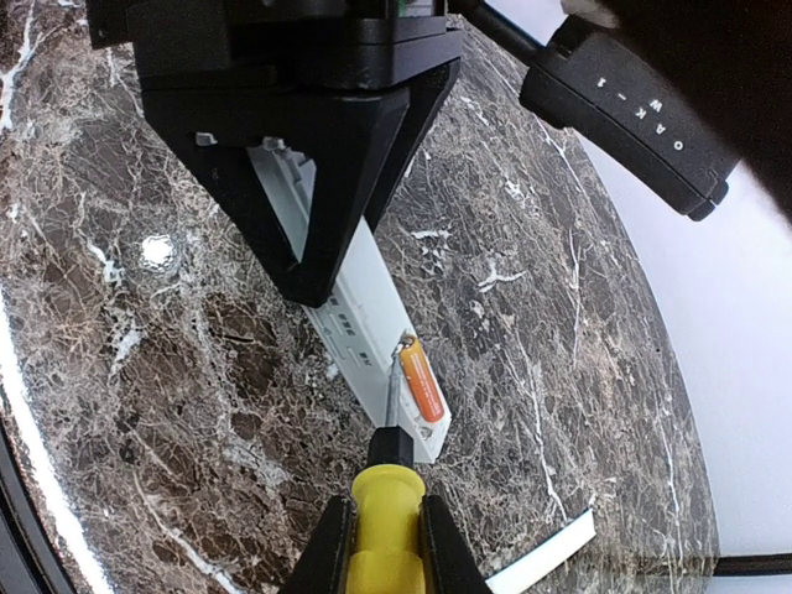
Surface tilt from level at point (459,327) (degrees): 0
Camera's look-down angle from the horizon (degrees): 52
